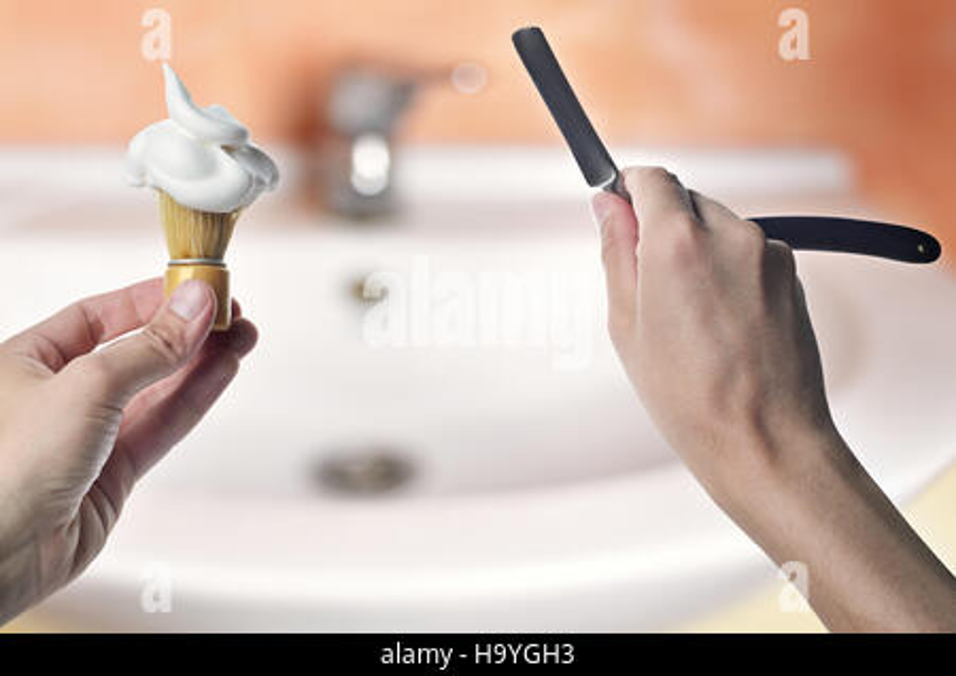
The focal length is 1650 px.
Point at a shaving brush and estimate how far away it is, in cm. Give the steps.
Position in the image: (198, 186)
Opposite edges: (168, 64), (217, 330)
Size in pixels = sqrt((217 - 168)^2 + (330 - 64)^2) = 270 px
Real size ≈ 13.5 cm
Depth = focal length * real size / size in pixels = 1650 * 13.5 / 270 = 82.5 cm
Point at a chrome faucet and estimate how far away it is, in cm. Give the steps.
Position in the image: (362, 141)
Opposite edges: (351, 217), (374, 71)
Size in pixels = sqrt((374 - 351)^2 + (217 - 71)^2) = 148 px
Real size ≈ 12.1 cm
Depth = focal length * real size / size in pixels = 1650 * 12.1 / 148 = 134.9 cm
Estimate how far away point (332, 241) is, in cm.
130.4
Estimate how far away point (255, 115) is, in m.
1.391
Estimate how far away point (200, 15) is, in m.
1.371
